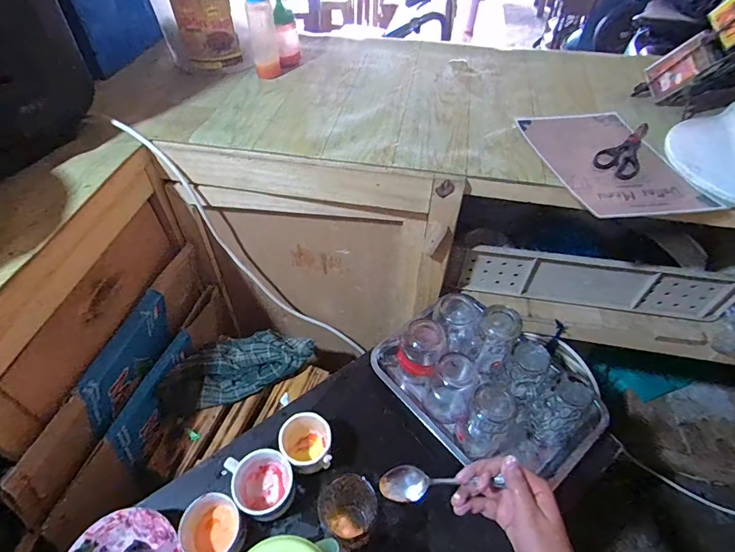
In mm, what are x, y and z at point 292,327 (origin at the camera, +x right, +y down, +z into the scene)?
(-209, 141, 1144)

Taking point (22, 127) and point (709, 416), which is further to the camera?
point (709, 416)

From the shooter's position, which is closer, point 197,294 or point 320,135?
point 320,135

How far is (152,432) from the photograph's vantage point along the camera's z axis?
0.788 metres

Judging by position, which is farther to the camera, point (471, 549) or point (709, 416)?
point (709, 416)

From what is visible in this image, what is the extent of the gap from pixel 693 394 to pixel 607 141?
1.053m

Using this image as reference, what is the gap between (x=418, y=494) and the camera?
1.543 ft

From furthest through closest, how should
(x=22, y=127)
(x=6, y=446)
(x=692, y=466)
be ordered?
(x=692, y=466), (x=22, y=127), (x=6, y=446)

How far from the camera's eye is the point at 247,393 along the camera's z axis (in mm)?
857

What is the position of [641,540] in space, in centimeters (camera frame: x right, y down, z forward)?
(84.7, 81.9, 132.7)

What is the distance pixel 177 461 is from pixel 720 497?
1553 mm

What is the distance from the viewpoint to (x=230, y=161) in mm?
756

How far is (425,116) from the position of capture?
827 millimetres

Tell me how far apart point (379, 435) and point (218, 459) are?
275 millimetres

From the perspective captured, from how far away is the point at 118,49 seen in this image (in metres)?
1.057

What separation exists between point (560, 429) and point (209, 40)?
1011 mm

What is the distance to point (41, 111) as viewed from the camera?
2.154 feet

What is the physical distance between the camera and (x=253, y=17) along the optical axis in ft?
2.850

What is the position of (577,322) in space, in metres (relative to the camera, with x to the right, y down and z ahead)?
(0.466, 0.104, 0.949)

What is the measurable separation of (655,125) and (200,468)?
1.056 m

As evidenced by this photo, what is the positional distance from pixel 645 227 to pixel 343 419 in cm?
73.7

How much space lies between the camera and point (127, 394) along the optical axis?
0.756 meters

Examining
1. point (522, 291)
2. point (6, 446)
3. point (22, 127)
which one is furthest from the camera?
point (522, 291)
